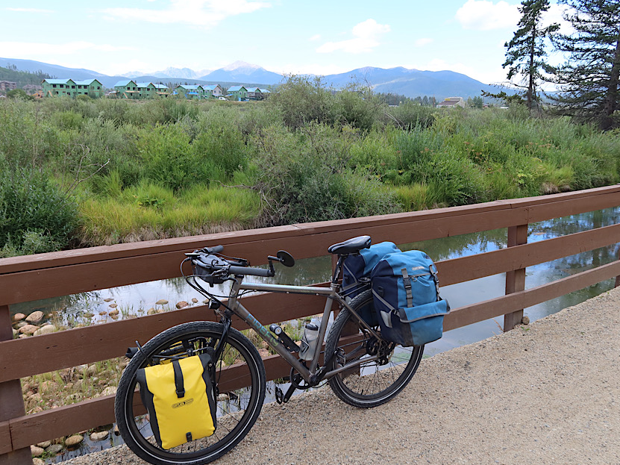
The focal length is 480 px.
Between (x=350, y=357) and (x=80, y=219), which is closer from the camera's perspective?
(x=350, y=357)

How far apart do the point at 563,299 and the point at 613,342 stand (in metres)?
3.08

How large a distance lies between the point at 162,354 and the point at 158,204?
8293 mm

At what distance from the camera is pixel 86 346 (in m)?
2.54

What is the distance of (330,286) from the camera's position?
10.0ft

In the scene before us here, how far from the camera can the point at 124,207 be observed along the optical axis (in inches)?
378

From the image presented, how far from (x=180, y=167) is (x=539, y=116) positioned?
24.0 metres

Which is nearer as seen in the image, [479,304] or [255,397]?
[255,397]

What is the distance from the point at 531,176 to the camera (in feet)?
45.3

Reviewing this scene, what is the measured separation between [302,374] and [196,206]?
781 cm

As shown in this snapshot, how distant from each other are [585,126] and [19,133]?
2283 cm

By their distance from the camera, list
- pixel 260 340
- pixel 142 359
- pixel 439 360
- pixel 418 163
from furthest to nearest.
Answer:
pixel 418 163 > pixel 260 340 > pixel 439 360 > pixel 142 359

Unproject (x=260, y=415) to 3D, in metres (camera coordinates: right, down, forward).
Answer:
(-0.31, 1.15, 3.03)

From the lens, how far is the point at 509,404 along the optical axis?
311 cm

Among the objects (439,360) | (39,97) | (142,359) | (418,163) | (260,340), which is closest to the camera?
(142,359)

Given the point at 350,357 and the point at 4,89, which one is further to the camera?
the point at 4,89

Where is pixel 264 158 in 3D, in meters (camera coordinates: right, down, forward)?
(-1.01, -1.65, 10.66)

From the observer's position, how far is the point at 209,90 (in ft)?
202

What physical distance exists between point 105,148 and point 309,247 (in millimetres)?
11356

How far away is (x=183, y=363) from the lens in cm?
231

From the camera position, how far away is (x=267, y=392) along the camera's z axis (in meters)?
4.14

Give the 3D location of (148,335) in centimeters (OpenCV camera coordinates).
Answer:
(-90, 57, 270)

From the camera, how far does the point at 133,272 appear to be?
8.48 feet
